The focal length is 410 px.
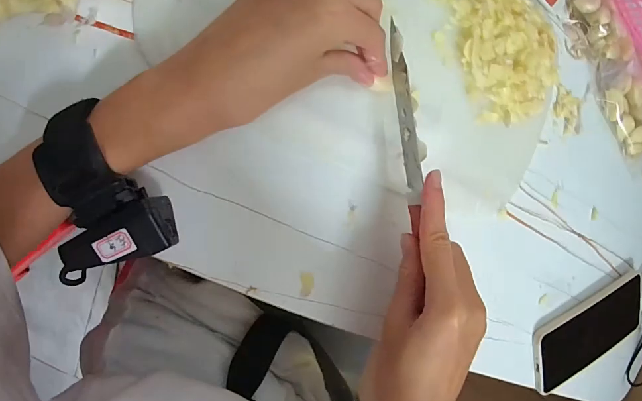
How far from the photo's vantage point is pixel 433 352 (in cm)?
20.2

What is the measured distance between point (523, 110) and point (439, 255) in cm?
15.6

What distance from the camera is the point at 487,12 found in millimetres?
267

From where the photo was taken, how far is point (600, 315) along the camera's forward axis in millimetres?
423

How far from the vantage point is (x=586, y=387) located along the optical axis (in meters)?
0.384

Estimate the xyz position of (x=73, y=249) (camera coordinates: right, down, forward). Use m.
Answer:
(-0.142, 0.024, 0.200)

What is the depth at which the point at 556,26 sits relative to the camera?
300 millimetres

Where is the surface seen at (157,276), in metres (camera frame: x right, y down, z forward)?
(-0.163, 0.070, 0.373)

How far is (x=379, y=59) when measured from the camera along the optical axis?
0.718 ft

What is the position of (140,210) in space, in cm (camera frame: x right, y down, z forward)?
(-9.4, 0.3, 19.6)

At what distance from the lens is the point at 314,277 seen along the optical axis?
10.41 inches

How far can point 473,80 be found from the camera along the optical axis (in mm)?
275

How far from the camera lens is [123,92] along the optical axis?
186mm
